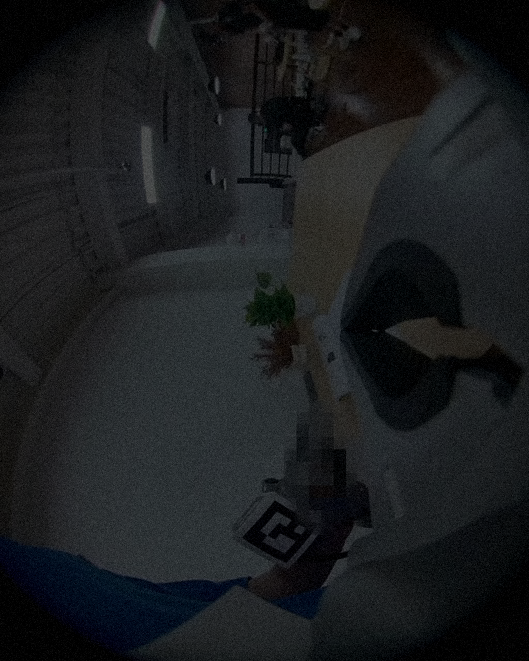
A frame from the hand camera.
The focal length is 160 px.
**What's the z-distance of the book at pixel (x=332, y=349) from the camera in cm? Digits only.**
41.9

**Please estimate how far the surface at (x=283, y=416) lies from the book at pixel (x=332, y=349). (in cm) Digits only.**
46.2

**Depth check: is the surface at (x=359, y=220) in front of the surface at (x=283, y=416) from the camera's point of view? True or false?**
true

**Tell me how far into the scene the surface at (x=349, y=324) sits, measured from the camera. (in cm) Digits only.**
9.5

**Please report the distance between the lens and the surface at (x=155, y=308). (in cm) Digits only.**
124.5

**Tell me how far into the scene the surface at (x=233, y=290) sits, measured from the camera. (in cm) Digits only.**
145.4

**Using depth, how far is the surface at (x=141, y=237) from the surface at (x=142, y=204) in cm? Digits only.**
64.9

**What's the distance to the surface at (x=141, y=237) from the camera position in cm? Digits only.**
211.0

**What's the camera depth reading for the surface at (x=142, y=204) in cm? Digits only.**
189.7

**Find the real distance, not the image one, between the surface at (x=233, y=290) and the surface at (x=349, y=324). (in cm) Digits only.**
144.5

